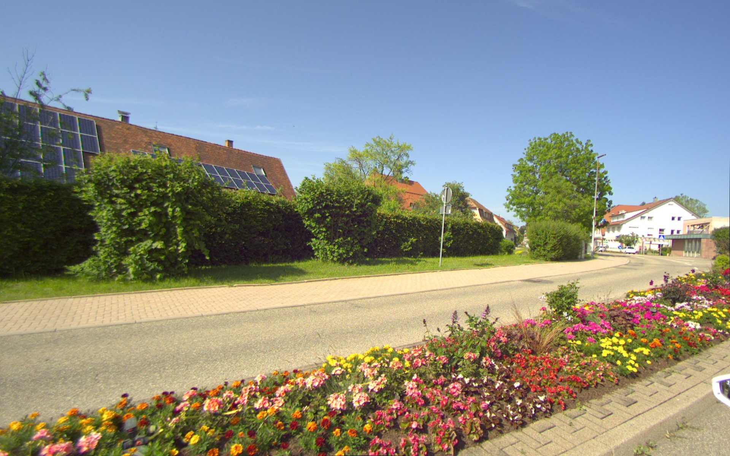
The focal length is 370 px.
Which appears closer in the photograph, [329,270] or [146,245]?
[146,245]

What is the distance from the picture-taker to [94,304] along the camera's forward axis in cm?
688

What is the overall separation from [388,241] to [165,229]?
1055 centimetres

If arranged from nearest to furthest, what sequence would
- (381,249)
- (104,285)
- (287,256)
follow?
(104,285), (287,256), (381,249)

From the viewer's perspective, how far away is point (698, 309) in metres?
5.98

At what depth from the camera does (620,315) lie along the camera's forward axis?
494 centimetres

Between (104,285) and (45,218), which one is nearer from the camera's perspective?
(104,285)

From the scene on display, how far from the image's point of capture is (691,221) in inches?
2969

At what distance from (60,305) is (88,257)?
1914 millimetres

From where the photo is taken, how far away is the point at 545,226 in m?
20.5

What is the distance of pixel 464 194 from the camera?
134 feet

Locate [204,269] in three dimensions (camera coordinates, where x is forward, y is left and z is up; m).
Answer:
(10.50, 4.58, -1.05)

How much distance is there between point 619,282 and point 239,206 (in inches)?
496

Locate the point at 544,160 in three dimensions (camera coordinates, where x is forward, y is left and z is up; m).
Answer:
(36.30, -17.13, 6.56)

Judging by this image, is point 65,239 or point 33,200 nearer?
point 33,200

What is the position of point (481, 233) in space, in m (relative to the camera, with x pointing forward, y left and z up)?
(23.88, -7.22, -0.14)

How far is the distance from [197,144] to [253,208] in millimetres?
23500

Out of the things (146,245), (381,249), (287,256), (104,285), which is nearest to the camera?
(104,285)

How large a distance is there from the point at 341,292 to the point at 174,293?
369 centimetres

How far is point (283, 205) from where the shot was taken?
46.3 feet

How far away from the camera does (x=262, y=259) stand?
1326 centimetres

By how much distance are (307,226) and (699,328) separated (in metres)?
10.5

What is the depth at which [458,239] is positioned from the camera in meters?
22.1
